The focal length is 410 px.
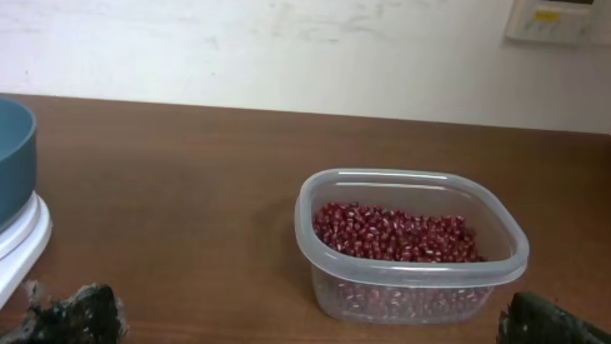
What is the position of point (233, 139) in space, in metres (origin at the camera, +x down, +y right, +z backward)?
(-0.043, -0.095, -0.533)

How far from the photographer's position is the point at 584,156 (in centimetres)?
58.6

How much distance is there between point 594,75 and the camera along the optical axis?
0.618 meters

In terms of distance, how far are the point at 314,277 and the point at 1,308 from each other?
8.58 inches

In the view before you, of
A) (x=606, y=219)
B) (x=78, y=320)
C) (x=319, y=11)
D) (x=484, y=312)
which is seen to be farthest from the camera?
(x=319, y=11)

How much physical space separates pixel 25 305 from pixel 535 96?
69.3 cm

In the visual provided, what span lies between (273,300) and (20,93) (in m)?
0.532

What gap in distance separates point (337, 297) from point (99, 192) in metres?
0.272

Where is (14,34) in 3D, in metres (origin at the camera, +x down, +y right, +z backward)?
(-0.189, -0.399, -0.555)

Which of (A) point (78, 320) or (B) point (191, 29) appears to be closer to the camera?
(A) point (78, 320)

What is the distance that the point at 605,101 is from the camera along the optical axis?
0.641 meters

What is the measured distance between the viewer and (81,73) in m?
0.587

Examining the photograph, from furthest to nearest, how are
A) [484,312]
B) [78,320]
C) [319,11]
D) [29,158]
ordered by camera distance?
[319,11]
[484,312]
[29,158]
[78,320]

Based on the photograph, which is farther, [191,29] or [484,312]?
[191,29]

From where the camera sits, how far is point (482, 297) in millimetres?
283

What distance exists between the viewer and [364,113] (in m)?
0.636

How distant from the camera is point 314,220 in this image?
32.1cm

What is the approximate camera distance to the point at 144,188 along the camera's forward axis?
0.424 metres

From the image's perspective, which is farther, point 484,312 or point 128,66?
point 128,66

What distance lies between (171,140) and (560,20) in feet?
1.858

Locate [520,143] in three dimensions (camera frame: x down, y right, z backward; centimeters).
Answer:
(-4.4, 32.8, -60.8)

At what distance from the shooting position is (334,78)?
605mm

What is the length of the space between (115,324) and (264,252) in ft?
0.864
